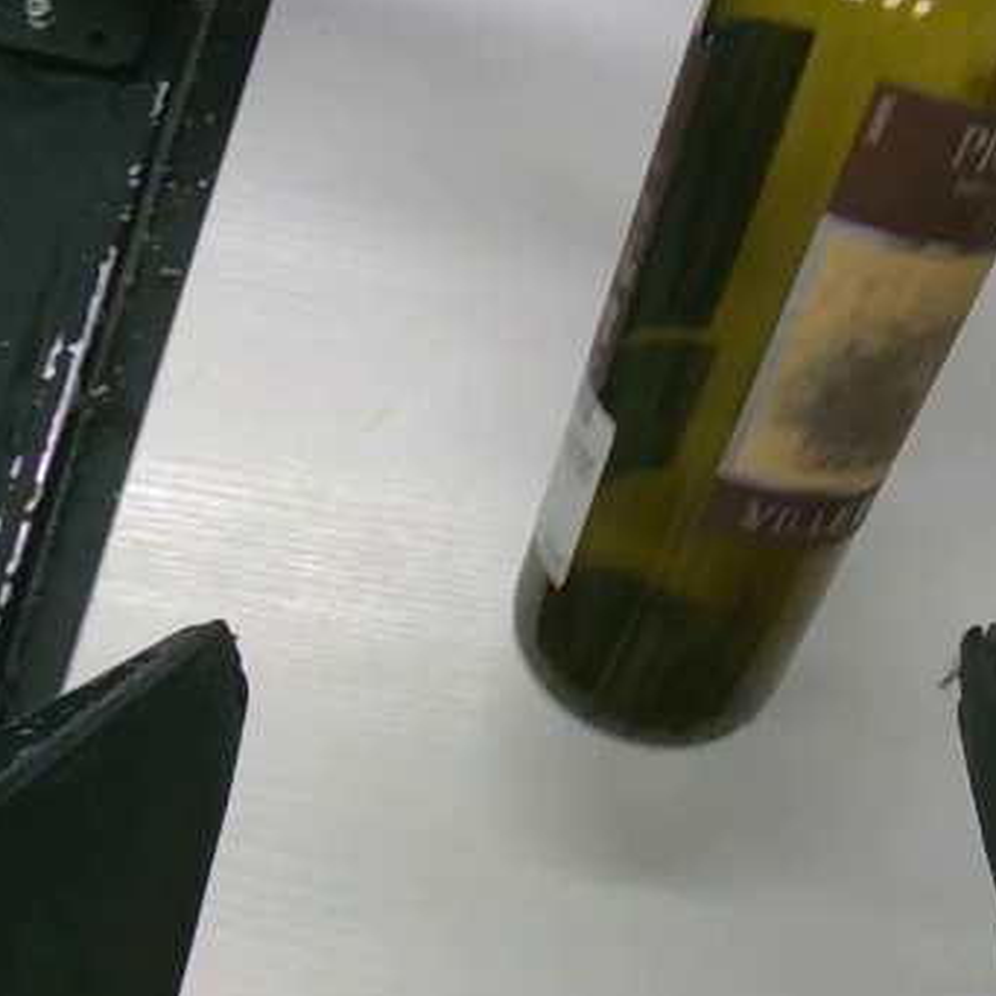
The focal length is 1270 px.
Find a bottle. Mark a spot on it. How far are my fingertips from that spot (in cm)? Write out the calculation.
Where the fingertips would meet: pixel (597, 650), depth ≈ 15.0 cm
Bottle: pixel (886, 56), depth ≈ 21.7 cm
Forward = object depth - fingertip depth = 21.7 - 15.0 = 6.7 cm
Right of the fingertips ≈ 4.9 cm
Down from the fingertips ≈ -9.4 cm
Total distance = sqrt(forward^2 + right^2 + down^2) = sqrt(6.7^2 + 4.9^2 + (-9.4)^2) = 12.5 cm
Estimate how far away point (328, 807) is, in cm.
38.4
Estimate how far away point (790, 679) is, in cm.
42.1
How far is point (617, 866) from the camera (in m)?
0.392
